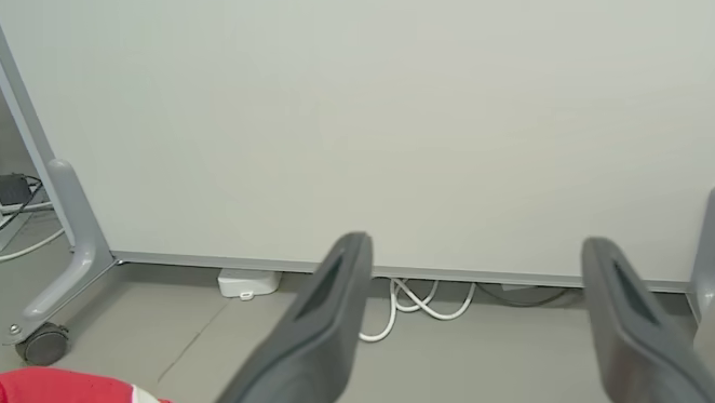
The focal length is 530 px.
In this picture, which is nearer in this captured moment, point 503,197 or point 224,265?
point 503,197

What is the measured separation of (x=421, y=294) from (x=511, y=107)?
0.368 metres

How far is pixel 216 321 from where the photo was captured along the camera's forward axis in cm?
89.4

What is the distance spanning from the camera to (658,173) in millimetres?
610

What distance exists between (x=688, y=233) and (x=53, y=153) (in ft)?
3.091

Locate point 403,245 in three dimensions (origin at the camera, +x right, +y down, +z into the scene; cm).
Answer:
(6.8, 6.6, 79.3)

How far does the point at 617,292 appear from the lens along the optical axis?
3.05 inches

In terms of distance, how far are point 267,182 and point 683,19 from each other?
58.5 centimetres

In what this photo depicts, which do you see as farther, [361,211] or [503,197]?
[361,211]

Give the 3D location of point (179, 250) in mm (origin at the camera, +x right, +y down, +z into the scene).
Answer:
(-281, 80, 934)

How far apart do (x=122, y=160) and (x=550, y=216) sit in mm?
632

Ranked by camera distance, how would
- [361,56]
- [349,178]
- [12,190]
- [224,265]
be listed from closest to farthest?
1. [361,56]
2. [349,178]
3. [224,265]
4. [12,190]

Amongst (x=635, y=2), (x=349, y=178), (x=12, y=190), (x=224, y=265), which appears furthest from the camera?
(x=12, y=190)

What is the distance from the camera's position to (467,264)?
774 mm

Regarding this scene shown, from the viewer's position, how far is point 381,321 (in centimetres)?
82.9

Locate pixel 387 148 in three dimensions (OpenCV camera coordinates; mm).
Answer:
(40, -71, 718)

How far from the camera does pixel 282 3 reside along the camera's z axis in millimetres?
668

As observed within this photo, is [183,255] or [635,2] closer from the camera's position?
[635,2]

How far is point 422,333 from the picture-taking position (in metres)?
0.789

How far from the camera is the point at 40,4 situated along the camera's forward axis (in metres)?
0.777

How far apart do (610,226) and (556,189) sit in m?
0.094

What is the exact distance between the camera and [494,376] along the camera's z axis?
2.273 ft

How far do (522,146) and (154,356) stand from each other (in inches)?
24.25
